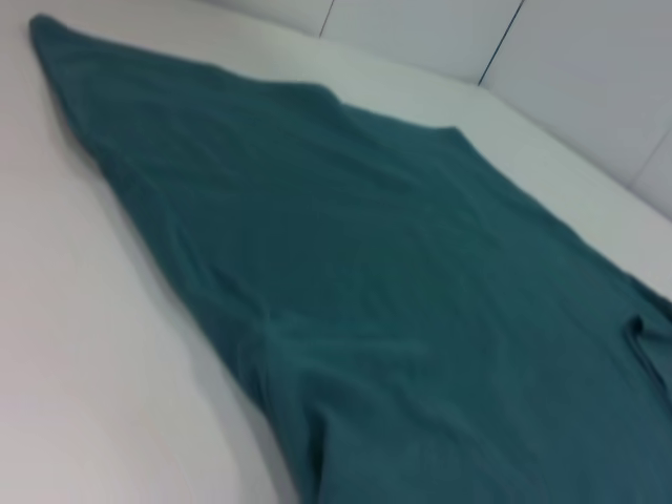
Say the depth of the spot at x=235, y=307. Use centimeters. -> 32.9 cm.
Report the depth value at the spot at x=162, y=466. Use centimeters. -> 24.4 cm.
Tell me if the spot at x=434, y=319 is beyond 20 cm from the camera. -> Yes.
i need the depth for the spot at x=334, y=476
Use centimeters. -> 25.6 cm.
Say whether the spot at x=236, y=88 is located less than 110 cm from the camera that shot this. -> Yes.
